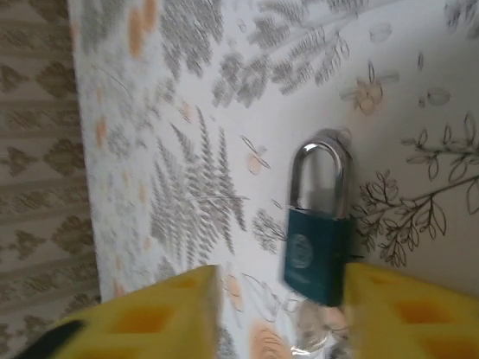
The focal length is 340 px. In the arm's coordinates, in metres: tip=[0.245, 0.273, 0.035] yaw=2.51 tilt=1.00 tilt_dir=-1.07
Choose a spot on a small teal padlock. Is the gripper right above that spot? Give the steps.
Small teal padlock: at (316, 257)
Where the gripper would land: (316, 268)
Error right in the image: about 0.000 m
Error up in the image: about 0.004 m
Image right, in the arm's axes = (cos(yaw), sin(yaw)) = (cos(2.51), sin(2.51)) = (-0.807, 0.590)
Image up, in the arm's axes = (-sin(yaw), cos(yaw)) = (-0.590, -0.807)
Move = error right * image right + error up * image up = 0.000 * (-0.807, 0.590) + 0.004 * (-0.590, -0.807) = (-0.002, -0.003) m
Goal = tip + move = (0.245, 0.273) + (-0.002, -0.003) = (0.243, 0.270) m
Distance to move = sqrt((-0.002)^2 + (-0.003)^2) = 0.004 m
Lined up (within 0.02 m)? 0.004 < 0.02, so yes
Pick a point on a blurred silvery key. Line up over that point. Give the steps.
Blurred silvery key: at (316, 329)
Where the gripper would land: (316, 268)
Error right in the image: about -0.013 m
Error up in the image: about -0.029 m
Image right, in the arm's axes = (cos(yaw), sin(yaw)) = (cos(2.51), sin(2.51)) = (-0.807, 0.590)
Image up, in the arm's axes = (-sin(yaw), cos(yaw)) = (-0.590, -0.807)
Move = error right * image right + error up * image up = -0.013 * (-0.807, 0.590) + (-0.029) * (-0.590, -0.807) = (0.028, 0.016) m
Goal = tip + move = (0.245, 0.273) + (0.028, 0.016) = (0.273, 0.289) m
Distance to move = sqrt(0.028^2 + 0.016^2) = 0.032 m
Lined up before moving (within 0.02 m)? 0.032 >= 0.02, so no
